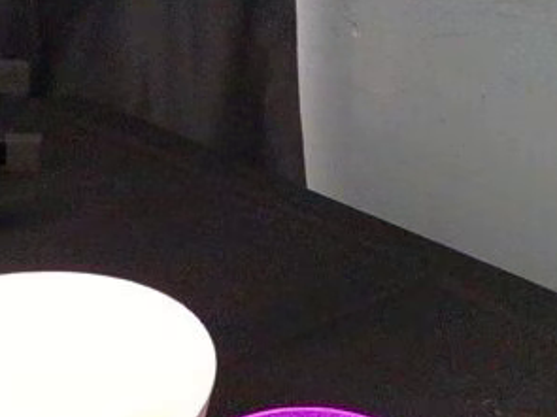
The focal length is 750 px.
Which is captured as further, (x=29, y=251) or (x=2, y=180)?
(x=2, y=180)

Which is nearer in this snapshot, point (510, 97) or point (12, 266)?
point (12, 266)

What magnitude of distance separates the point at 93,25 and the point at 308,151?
0.326 meters

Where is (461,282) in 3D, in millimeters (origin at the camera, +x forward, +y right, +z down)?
(443, 108, 44)

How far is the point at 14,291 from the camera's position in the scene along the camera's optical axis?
27.7 cm

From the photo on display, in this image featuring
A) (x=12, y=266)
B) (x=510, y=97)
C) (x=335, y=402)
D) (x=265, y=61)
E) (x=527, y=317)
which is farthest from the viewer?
(x=265, y=61)

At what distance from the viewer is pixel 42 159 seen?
2.150 ft

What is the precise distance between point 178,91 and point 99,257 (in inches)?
20.33

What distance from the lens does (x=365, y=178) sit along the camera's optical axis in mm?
956

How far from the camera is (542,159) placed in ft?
2.469

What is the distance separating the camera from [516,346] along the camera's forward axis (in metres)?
0.379

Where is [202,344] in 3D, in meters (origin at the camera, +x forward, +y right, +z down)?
(0.239, -0.025, 0.044)

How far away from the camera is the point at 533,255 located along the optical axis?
788 millimetres

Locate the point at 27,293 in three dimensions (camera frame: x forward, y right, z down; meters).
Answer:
(0.278, -0.096, 0.032)

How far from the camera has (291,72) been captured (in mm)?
878

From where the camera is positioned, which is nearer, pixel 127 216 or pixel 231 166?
pixel 127 216

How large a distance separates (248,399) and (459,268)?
0.182 m

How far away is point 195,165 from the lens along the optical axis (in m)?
0.640

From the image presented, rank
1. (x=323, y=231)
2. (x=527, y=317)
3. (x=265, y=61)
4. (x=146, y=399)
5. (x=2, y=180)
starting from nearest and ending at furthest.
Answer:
(x=146, y=399) < (x=527, y=317) < (x=323, y=231) < (x=2, y=180) < (x=265, y=61)

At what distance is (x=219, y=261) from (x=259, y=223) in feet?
0.211

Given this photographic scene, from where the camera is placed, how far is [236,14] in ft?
2.972

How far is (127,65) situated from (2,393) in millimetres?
698

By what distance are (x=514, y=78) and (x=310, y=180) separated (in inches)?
13.78
